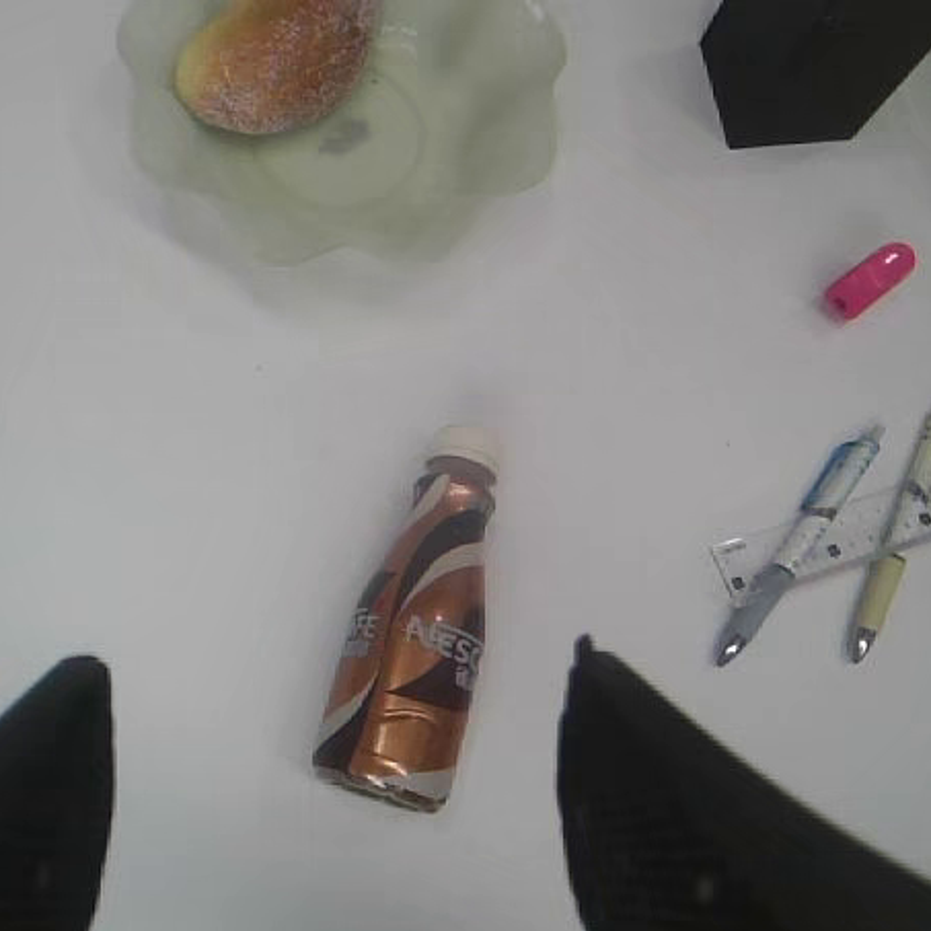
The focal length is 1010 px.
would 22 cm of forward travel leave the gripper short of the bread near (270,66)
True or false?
true
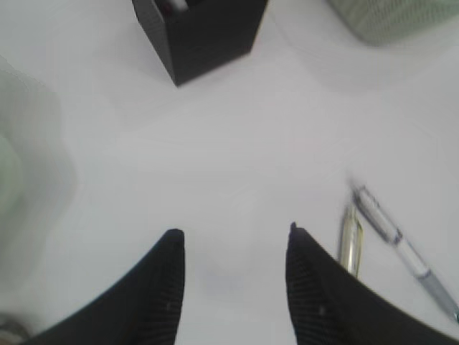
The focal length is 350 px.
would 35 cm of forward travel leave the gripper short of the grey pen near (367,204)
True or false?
false
